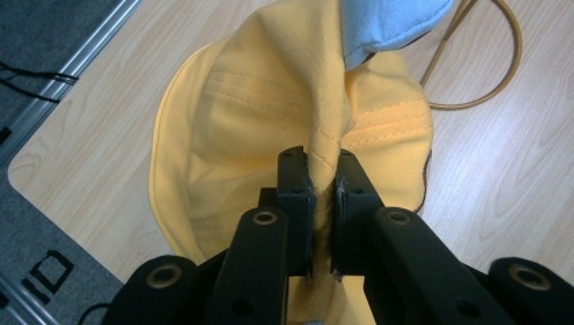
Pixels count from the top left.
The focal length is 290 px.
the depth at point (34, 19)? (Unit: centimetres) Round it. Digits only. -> 112
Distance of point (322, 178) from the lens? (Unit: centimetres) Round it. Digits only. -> 9
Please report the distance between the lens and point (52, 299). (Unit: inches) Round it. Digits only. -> 37
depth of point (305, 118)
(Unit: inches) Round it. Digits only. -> 6
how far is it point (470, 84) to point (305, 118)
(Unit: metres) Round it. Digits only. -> 0.26
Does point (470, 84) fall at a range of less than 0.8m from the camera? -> yes
